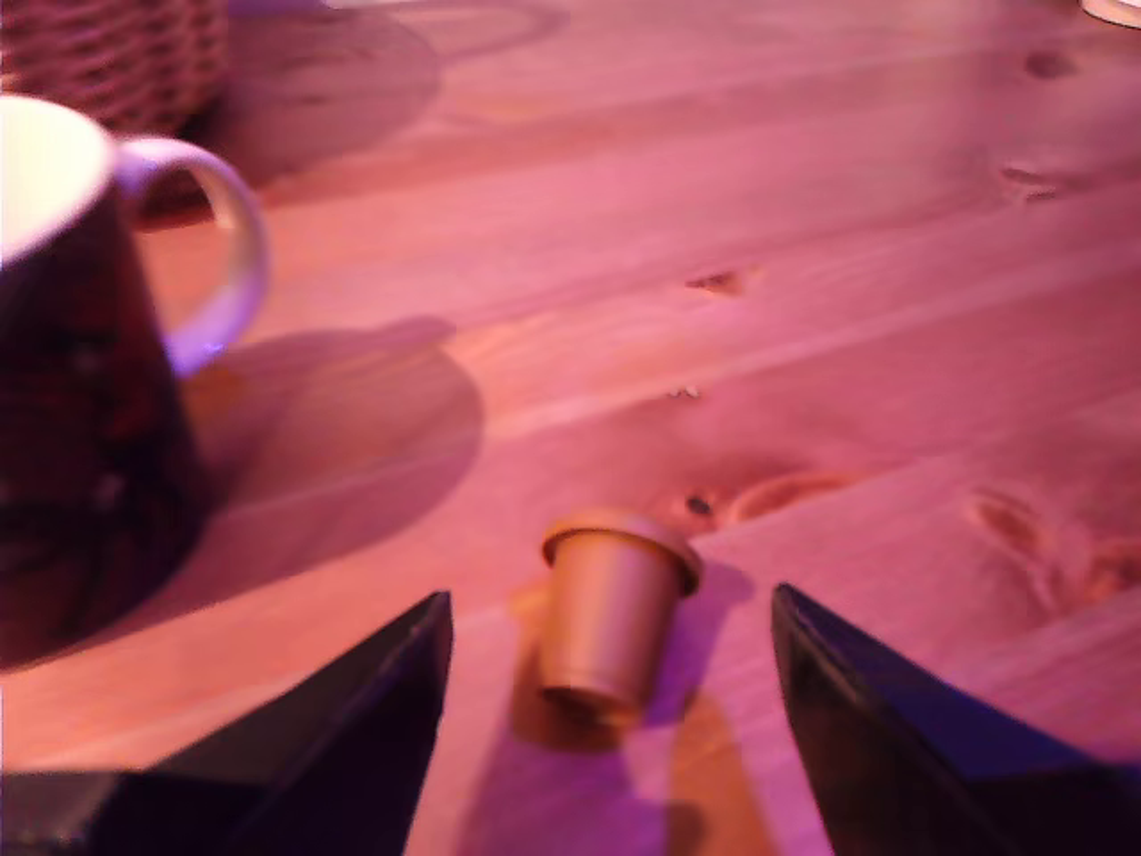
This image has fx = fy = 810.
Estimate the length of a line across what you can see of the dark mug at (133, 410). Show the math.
Physical span ≈ 8.8 cm
Opposite edges: (133, 139), (133, 605)
Apparent span = 605 − 139 = 466 px
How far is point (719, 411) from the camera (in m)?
0.203
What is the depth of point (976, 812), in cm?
7.4
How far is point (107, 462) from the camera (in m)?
0.137
